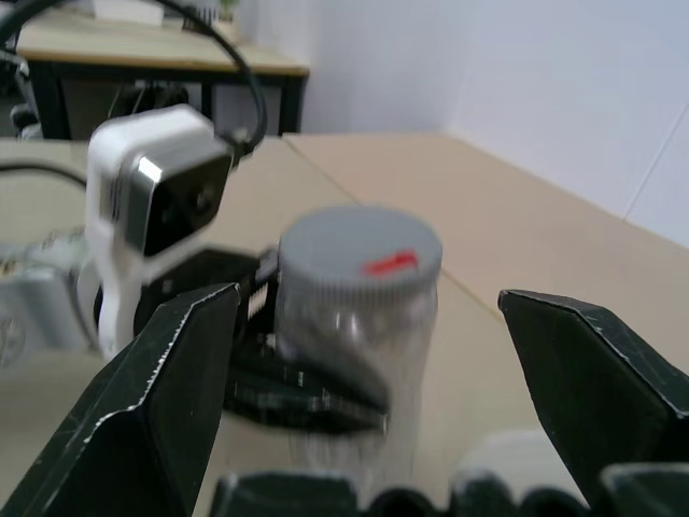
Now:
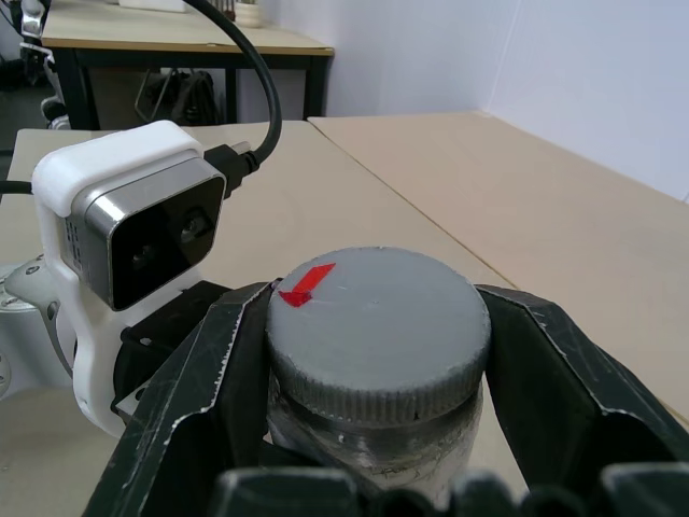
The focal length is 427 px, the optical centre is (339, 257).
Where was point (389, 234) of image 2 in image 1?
hidden
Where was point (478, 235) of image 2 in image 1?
[441, 243]
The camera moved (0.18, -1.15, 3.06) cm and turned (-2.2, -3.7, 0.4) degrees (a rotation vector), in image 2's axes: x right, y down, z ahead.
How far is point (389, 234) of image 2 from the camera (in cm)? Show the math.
In image 1: hidden, so can't triangulate
Depth ≈ 42.6 cm
